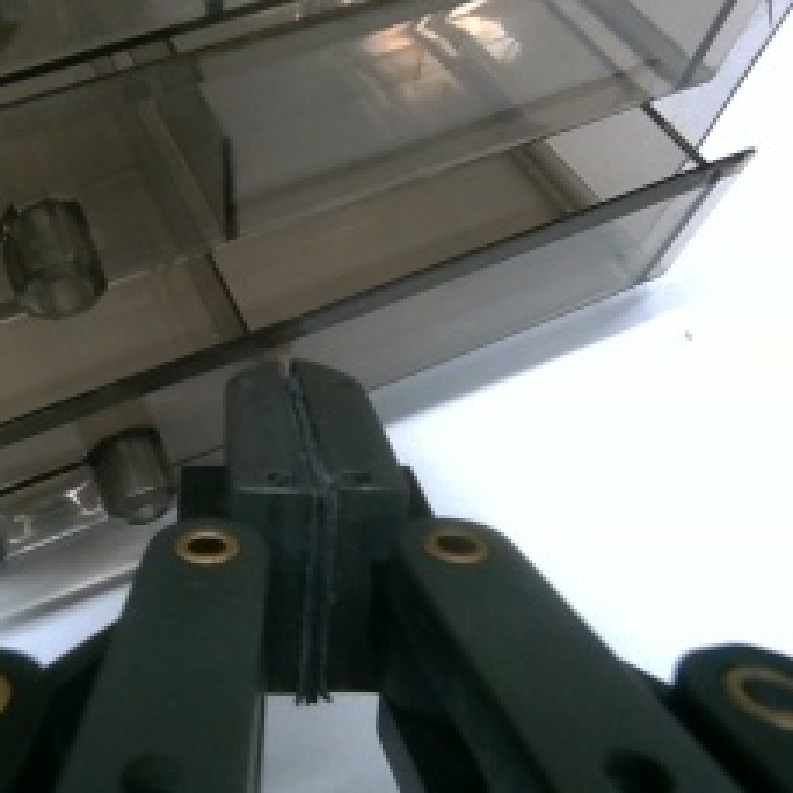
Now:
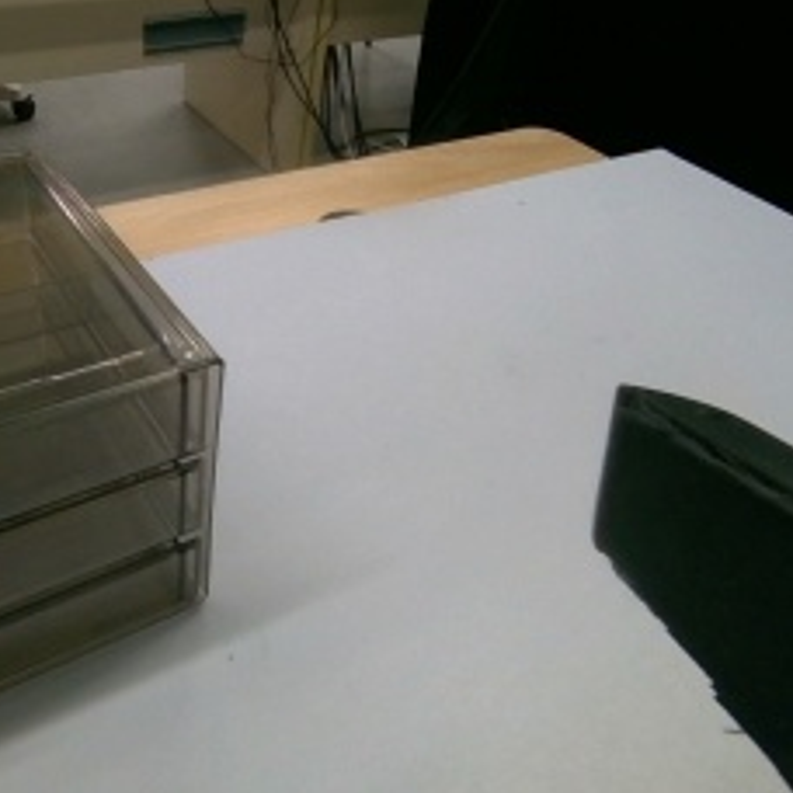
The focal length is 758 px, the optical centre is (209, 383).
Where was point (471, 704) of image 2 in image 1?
out of view
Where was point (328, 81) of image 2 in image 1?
out of view
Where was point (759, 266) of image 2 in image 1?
out of view
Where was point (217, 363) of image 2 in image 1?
out of view
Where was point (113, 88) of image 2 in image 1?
out of view
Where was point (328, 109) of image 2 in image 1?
out of view
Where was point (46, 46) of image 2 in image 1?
out of view
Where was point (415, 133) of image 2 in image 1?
out of view
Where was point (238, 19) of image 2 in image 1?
out of view
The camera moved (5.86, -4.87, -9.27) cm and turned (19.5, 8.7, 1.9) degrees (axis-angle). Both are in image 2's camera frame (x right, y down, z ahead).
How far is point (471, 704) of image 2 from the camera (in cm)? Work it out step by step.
Match in image 1: out of view, so can't triangulate
Estimated depth ≈ 22.8 cm
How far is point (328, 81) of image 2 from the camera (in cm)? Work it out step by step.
Match in image 1: out of view, so can't triangulate
Estimated depth ≈ 160.7 cm
